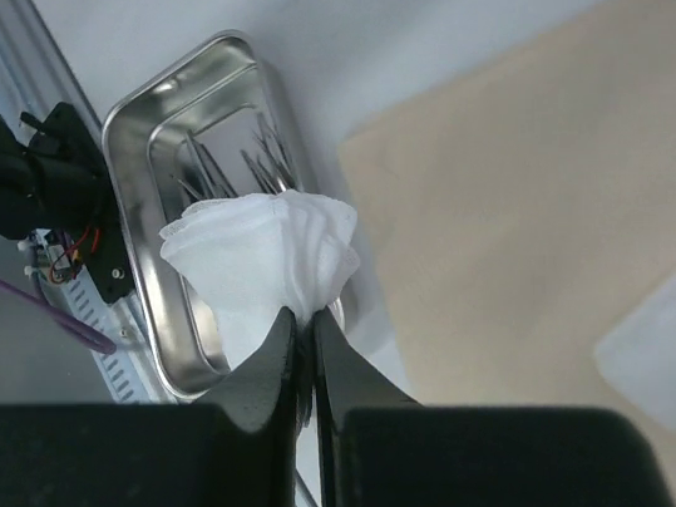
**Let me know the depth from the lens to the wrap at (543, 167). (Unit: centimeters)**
The depth is 28.9 cm.

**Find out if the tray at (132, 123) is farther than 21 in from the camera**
No.

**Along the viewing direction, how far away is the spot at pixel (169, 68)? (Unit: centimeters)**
Estimated at 35.6 cm.

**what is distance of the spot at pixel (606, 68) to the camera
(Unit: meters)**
Close to 0.277 m.

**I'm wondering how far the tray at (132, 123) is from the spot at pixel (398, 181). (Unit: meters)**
About 0.230 m, straight-line.

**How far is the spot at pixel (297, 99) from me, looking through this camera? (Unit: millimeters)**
Approximately 359 mm.

